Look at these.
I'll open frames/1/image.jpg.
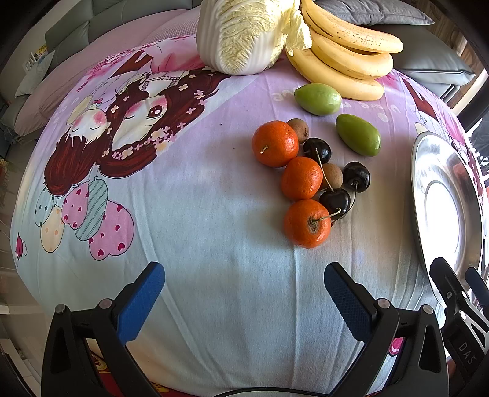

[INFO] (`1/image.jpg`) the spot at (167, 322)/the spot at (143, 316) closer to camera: the spot at (143, 316)
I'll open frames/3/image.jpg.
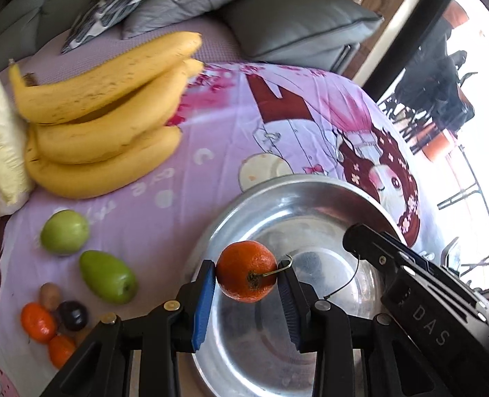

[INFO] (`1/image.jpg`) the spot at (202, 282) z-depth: 13.9 cm
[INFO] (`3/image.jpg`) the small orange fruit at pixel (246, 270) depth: 10.8 cm
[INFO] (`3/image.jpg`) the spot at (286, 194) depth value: 18.1 cm
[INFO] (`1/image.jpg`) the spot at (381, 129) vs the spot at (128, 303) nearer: the spot at (128, 303)
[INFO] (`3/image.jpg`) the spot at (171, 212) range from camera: 17.6 cm
